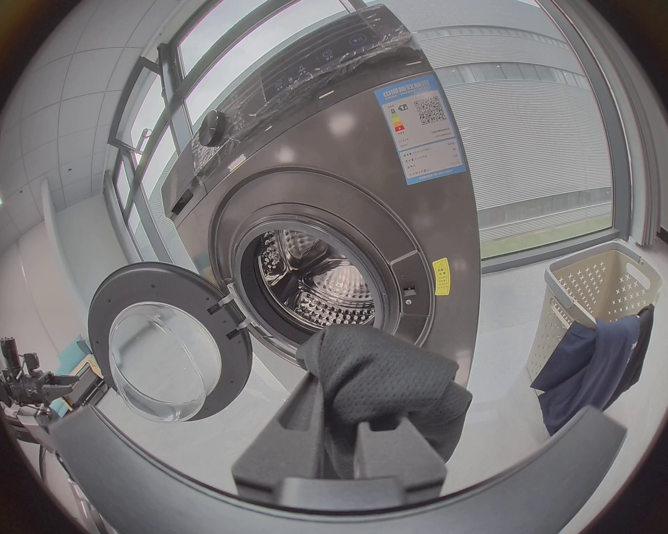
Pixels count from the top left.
Checking: how far is point 484,236 from my camera right now? Tell me briefly.
Around 83.1 centimeters.
Checking: how far is point 236,227 from point 200,215? Tell me briefly.
Somewhere around 10.0 centimeters.
How far back from the lens is point 380,313? Tell me briefly.
The depth is 27.6 centimeters.
How much more distant than point 445,145 is point 236,227? Tell me briefly.
Depth difference is 15.6 centimeters.
Give the depth of point 176,311 relative to the camera. Tell me briefly.
I'd estimate 31.6 centimeters.
